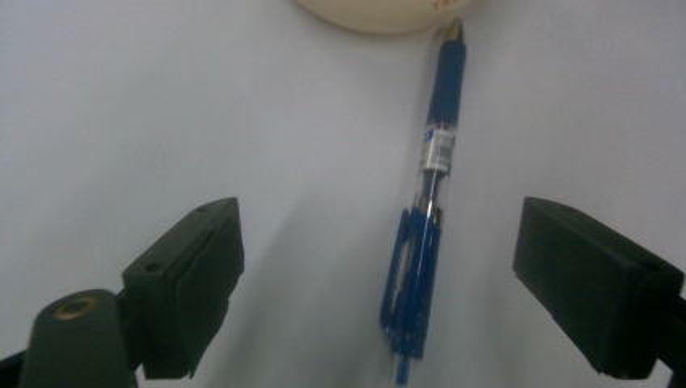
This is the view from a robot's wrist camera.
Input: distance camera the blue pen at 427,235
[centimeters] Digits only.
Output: 12.5
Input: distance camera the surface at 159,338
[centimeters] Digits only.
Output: 6.4
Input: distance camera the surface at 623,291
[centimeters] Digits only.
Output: 6.4
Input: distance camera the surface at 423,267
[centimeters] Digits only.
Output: 12.2
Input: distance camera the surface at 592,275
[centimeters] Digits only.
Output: 7.1
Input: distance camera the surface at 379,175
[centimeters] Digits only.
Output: 13.8
